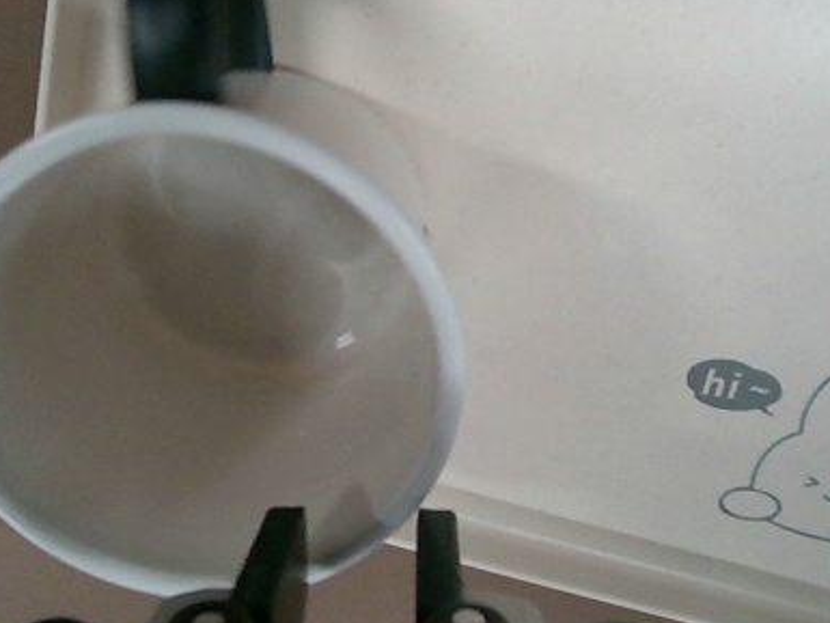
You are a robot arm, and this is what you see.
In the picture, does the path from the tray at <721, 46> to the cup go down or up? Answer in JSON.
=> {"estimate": "down"}
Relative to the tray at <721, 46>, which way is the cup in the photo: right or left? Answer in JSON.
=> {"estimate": "left"}
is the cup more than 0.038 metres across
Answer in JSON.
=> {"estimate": true}
